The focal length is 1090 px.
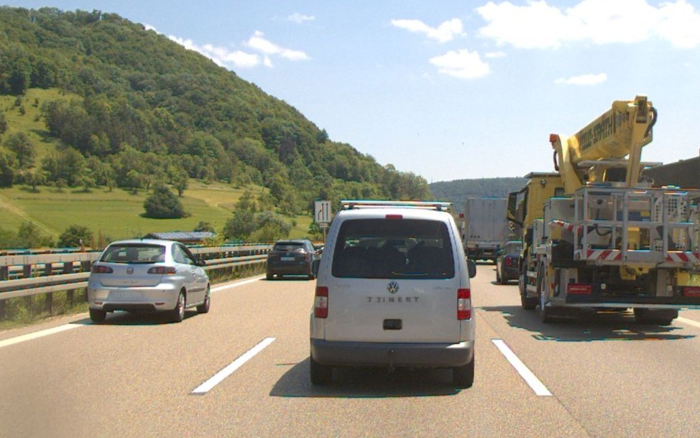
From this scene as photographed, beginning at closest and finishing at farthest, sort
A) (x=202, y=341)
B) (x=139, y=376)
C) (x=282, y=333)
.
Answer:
(x=139, y=376) < (x=202, y=341) < (x=282, y=333)

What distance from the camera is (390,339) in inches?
420

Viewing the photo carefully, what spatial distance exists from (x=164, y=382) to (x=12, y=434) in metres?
3.02

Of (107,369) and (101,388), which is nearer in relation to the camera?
(101,388)

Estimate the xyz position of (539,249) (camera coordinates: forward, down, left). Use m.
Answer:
(21.10, 0.57, -3.71)

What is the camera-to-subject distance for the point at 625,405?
992 centimetres

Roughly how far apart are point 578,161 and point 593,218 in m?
4.44

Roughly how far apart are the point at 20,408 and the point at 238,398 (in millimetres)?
1952

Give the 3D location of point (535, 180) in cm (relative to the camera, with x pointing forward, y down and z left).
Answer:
(2406, -82, -412)

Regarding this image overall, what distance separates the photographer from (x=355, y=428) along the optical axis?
28.9 ft

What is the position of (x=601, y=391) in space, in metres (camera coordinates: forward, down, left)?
(10.86, 1.67, -2.54)

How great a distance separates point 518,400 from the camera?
10286 millimetres

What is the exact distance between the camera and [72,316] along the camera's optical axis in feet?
72.0

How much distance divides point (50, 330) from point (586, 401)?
34.9ft

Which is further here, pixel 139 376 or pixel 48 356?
pixel 48 356

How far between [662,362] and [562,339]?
3141 millimetres

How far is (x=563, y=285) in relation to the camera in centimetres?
1908

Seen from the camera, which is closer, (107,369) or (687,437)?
(687,437)

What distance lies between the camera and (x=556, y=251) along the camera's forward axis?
750 inches

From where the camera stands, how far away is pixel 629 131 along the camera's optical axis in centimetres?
1788

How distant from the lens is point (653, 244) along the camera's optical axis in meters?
18.3

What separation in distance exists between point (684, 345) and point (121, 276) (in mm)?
9506

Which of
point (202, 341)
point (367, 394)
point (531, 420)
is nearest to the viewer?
point (531, 420)
